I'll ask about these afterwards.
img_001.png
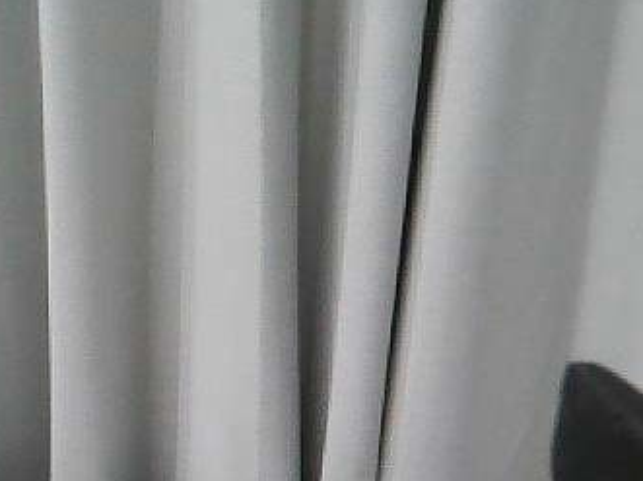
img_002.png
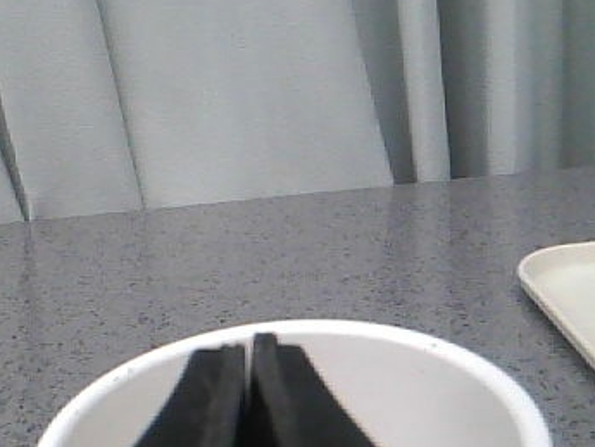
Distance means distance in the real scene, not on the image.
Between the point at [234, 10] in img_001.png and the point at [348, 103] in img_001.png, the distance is 9.6 cm.
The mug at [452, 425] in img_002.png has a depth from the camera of 18.8 cm.
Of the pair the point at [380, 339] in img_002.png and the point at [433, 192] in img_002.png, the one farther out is the point at [433, 192] in img_002.png.
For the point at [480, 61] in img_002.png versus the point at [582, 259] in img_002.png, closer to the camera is the point at [582, 259] in img_002.png.
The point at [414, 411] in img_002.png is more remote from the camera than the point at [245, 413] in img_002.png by 8.4 cm.
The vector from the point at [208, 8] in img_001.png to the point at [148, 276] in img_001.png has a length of 20.3 cm.
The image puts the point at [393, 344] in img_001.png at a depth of 66.0 cm.
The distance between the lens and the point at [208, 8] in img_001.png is 61.5 cm.
